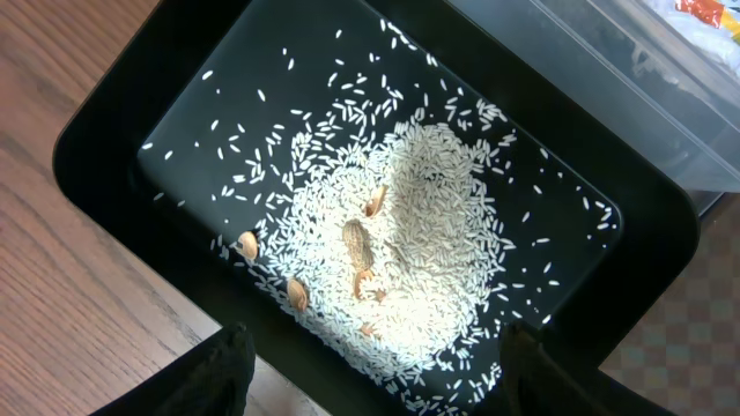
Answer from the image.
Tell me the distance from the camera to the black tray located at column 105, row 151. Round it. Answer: 8 inches
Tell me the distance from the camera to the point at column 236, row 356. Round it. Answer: 3 inches
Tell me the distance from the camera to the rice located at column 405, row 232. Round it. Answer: 8 inches
